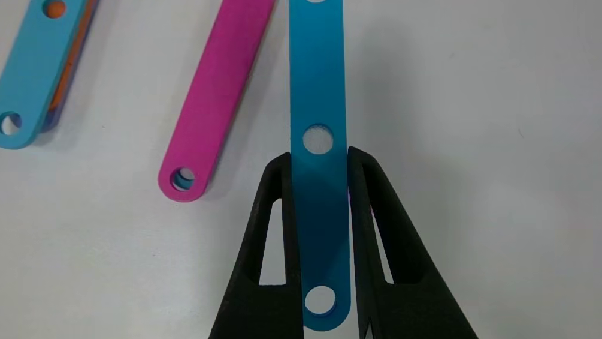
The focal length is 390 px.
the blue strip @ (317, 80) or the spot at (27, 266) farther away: The spot at (27, 266)
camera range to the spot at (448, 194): 17.1 centimeters
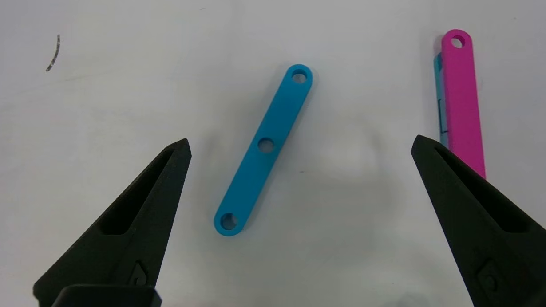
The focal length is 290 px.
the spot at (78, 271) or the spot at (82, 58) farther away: The spot at (82, 58)
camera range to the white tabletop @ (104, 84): 19.3 centimeters
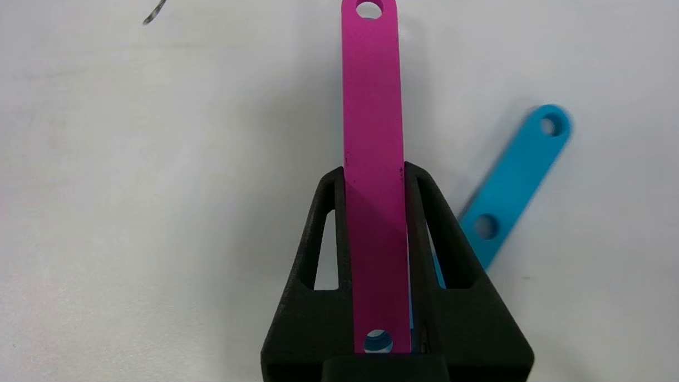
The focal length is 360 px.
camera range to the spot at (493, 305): 8.1 centimeters
